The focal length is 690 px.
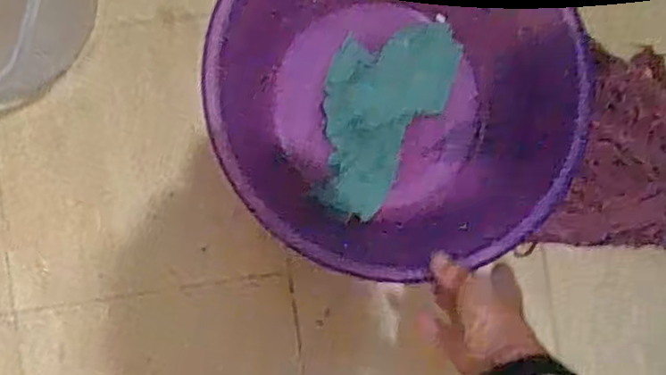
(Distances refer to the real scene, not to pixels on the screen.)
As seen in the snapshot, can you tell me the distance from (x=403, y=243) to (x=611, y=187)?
0.828 ft

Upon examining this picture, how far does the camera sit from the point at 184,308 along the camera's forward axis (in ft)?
2.554

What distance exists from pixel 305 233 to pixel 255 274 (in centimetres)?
7.4

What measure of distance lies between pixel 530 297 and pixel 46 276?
0.559 m

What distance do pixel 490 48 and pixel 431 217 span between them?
0.678 feet

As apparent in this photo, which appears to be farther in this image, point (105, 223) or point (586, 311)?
point (586, 311)

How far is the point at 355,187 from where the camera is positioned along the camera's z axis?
0.784 meters

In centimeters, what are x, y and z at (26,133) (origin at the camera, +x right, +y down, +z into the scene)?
(-33.4, -5.9, 75.7)

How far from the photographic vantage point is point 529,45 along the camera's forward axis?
79.1 centimetres

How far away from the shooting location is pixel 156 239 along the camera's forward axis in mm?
768

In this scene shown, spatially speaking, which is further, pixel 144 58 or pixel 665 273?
pixel 665 273

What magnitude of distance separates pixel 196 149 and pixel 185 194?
51 mm

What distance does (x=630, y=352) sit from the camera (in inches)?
34.41

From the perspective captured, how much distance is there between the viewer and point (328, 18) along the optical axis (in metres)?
0.762

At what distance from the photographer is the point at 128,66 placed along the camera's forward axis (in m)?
0.762

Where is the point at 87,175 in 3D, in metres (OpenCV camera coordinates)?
(-0.270, -0.013, 0.761)

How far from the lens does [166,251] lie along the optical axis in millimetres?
773

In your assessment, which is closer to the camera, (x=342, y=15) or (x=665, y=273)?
(x=342, y=15)

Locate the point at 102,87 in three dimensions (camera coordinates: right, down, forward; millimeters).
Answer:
(-253, -110, 762)

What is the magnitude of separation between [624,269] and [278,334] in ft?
1.424

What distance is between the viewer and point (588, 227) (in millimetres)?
815
